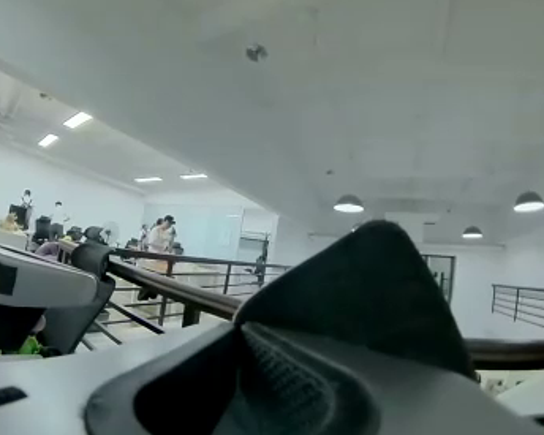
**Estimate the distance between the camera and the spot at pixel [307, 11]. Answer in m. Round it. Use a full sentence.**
The scene depth at the spot at pixel [307, 11] is 1.9 metres.

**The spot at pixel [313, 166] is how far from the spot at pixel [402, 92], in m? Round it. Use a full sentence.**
The distance separating the spot at pixel [402, 92] and the spot at pixel [313, 166] is roughly 2.2 metres.

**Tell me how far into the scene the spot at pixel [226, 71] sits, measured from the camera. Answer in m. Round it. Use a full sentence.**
Judging by eye, the spot at pixel [226, 71] is 2.6 metres from the camera.

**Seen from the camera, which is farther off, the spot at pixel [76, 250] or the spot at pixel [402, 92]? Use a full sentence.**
In this photo, of the spot at pixel [76, 250] and the spot at pixel [402, 92], the more distant one is the spot at pixel [402, 92].

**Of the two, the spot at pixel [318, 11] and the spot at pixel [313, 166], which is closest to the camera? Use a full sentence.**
Between the spot at pixel [318, 11] and the spot at pixel [313, 166], the lens is nearest to the spot at pixel [318, 11].

